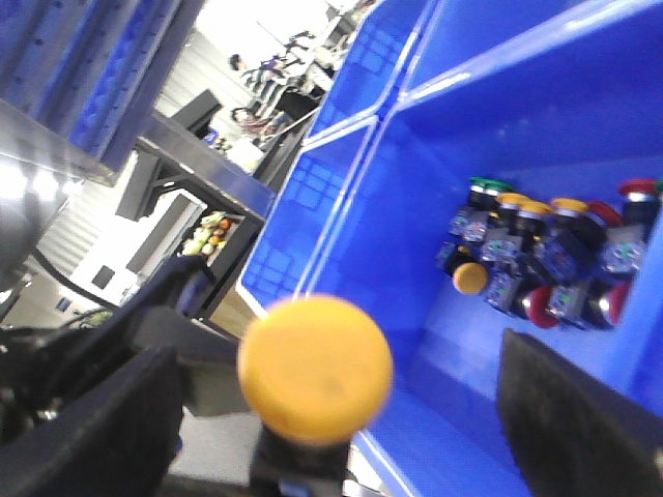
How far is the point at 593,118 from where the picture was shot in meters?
0.427

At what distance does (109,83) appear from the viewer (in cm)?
85.4

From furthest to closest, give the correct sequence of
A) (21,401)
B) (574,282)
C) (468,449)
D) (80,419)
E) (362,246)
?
(362,246)
(468,449)
(574,282)
(21,401)
(80,419)

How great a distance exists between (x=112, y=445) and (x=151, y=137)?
0.959 metres

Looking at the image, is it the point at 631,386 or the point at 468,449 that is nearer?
the point at 631,386

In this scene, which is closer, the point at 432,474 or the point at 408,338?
the point at 432,474

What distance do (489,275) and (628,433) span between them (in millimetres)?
517

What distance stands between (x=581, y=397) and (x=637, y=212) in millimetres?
384

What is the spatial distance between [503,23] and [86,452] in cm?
70.8

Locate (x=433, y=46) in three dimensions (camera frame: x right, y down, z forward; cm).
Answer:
(13.0, -23.5, 63.1)

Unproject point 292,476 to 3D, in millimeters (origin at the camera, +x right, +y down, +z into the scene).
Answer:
(-11, 71, 152)

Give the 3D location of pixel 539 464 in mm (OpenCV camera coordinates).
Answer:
(40, 43, 98)

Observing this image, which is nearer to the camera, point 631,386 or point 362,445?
point 631,386

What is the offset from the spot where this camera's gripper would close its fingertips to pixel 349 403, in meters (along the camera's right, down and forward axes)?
(0.002, 0.007, 0.003)

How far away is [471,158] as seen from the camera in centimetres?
62.5

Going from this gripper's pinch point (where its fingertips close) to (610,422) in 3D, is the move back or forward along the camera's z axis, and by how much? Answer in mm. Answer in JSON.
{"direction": "back", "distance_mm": 40}

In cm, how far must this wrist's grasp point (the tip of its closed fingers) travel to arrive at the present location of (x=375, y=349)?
1.6

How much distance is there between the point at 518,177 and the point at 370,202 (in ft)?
0.573

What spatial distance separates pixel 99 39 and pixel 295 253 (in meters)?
0.503

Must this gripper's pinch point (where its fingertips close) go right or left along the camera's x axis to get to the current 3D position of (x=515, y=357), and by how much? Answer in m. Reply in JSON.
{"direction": "right", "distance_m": 0.035}

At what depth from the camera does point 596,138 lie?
1.491 feet

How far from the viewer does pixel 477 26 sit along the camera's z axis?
0.648 m

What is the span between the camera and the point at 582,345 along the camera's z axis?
0.434 metres

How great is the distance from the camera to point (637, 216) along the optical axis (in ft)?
1.332

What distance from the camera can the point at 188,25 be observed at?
0.950 metres

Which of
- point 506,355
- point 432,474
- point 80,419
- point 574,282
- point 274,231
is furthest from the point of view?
point 274,231

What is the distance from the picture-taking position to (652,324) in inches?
8.23
